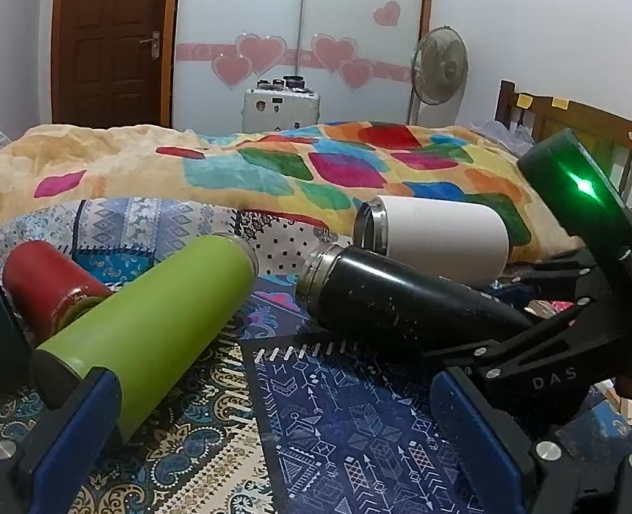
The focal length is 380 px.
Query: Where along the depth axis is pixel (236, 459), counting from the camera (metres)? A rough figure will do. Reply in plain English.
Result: Seen from the camera, pixel (236, 459) lies at a depth of 0.17 metres.
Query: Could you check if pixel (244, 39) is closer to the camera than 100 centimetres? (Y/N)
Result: N
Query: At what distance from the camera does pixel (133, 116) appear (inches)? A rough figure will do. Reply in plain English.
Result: From the viewpoint of this photo, pixel (133, 116) is 91 inches away.
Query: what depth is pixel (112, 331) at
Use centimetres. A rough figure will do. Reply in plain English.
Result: The depth of pixel (112, 331) is 16 centimetres.
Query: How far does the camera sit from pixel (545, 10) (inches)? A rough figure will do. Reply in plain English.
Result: Seen from the camera, pixel (545, 10) lies at a depth of 45 inches.
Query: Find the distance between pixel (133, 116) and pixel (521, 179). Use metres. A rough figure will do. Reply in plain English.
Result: A straight line from pixel (133, 116) to pixel (521, 179) would be 2.43 metres long.
